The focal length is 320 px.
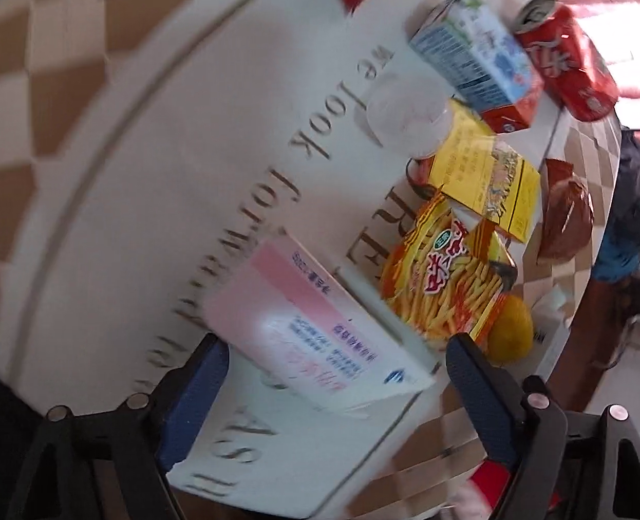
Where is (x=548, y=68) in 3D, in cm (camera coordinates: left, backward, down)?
(-20.4, -18.7, -17.1)

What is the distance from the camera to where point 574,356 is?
1111mm

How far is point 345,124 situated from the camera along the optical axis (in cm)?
16.0

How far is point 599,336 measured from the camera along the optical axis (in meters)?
1.186

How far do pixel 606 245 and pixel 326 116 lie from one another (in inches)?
45.61

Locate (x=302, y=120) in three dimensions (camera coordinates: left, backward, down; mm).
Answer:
(10, -152, -72)

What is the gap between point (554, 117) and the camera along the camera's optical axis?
0.226 meters

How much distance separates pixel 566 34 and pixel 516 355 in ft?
0.907

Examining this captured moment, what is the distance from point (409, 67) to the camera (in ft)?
0.548

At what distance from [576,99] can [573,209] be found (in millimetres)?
107

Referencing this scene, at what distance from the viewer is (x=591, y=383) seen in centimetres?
125.9

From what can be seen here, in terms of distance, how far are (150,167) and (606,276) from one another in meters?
1.355

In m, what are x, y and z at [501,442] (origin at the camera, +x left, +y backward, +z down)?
(-0.049, -0.065, 0.051)

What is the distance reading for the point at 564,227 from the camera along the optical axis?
22.4 cm

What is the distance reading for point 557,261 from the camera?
24.2 cm

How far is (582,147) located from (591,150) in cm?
3.1

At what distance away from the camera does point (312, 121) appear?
154 millimetres
